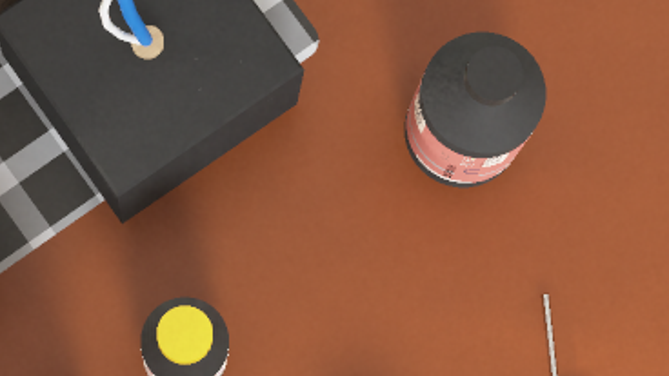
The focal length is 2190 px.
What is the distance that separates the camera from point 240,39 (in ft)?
4.003

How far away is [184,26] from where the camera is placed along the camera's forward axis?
1.219 m

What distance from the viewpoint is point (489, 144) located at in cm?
120.2

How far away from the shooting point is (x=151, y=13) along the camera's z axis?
121.9 centimetres

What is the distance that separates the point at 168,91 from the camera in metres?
1.211

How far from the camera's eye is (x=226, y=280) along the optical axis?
128.2 centimetres

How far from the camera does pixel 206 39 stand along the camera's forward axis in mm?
1219

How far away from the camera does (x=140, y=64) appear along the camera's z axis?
1.213 metres

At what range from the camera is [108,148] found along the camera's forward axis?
120.3cm
